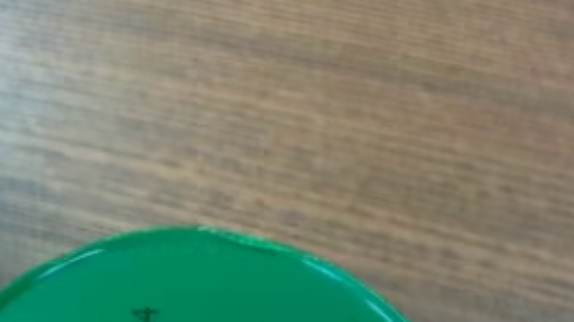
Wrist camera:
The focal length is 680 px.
- Need depth of the spot at column 306, row 175 from the camera. Use mm. A rough figure will do. Return JSON.
- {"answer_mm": 193}
- Tell me the distance from the viewpoint to the spot at column 63, row 100. Use mm. A rough figure will do. Return JSON.
- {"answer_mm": 196}
- How far does the spot at column 514, row 156 lie from the point of view of this shot, in mm? A rough figure will do. Return JSON.
- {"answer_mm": 198}
- Could you work out the distance between the spot at column 204, row 217 and the spot at column 514, row 156, in mm? A rough figure will do. Return JSON.
- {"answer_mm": 87}
- Seen from the camera, which is farther off, the spot at column 40, row 133 or the spot at column 261, row 266? Return JSON.
- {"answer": "spot at column 40, row 133"}
- How far is the spot at column 40, row 133 to the spot at column 452, row 200, in mm? A rough figure will do. Return JSON.
- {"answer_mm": 119}
- Could you estimate how far the spot at column 204, row 217 is from the camera, in mm? A rough figure will do. Return JSON.
- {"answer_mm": 188}
- Depth estimate for the spot at column 452, row 200, please. Use mm. A rough figure will do. Return JSON.
- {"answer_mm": 193}
